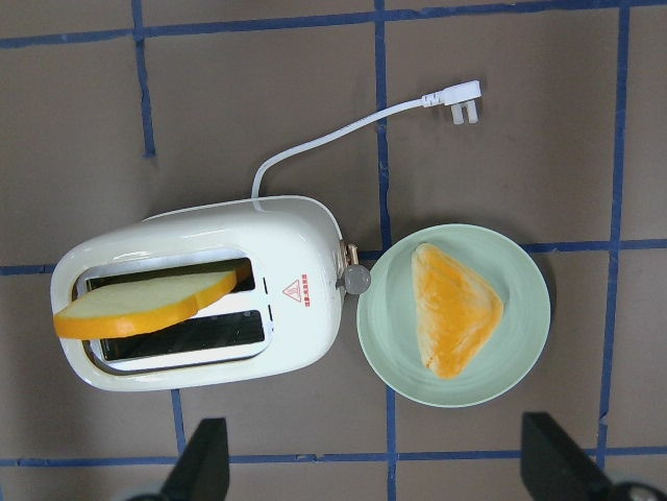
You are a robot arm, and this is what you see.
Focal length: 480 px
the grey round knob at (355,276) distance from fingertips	0.225 m
